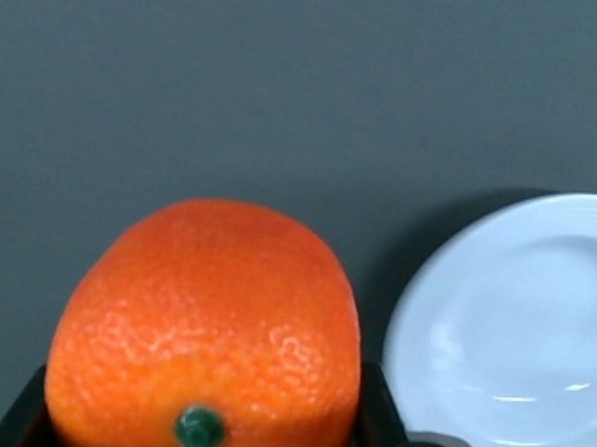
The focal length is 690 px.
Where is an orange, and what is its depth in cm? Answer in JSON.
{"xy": [204, 364], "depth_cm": 12.0}
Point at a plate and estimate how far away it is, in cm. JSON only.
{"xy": [553, 334], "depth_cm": 47.3}
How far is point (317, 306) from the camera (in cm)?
13.1
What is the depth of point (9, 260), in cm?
43.7
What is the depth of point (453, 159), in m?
0.438
